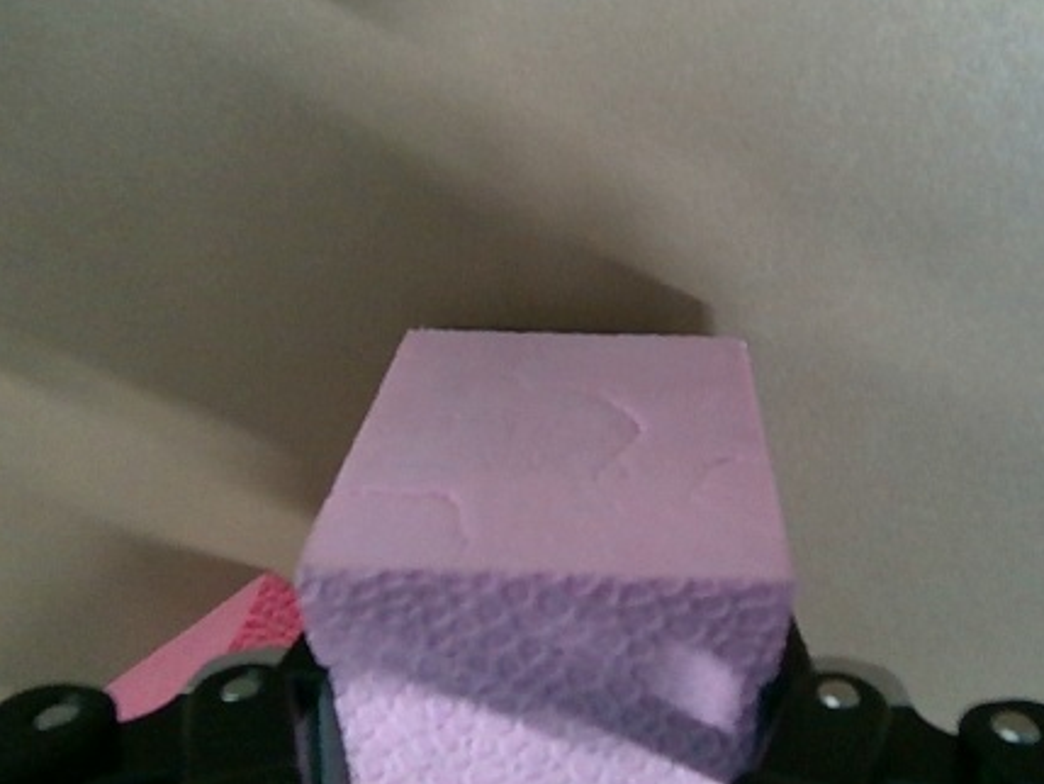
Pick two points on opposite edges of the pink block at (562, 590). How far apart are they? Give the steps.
True span ≈ 5.8 cm
Opposite edges: (300, 590), (789, 590)
Span in the image = 789 − 300 = 489 px
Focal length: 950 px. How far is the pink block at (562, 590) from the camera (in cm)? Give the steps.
Depth = focal length × true span / span in the image = 950 × 5.8 / 489 = 11.3 cm
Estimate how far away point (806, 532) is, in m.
0.196
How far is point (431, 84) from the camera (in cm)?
15.9
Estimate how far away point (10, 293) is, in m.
0.178
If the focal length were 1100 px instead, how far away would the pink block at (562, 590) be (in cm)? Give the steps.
Depth = focal length × true span / span in the image = 1100 × 5.8 / 489 = 13.0 cm
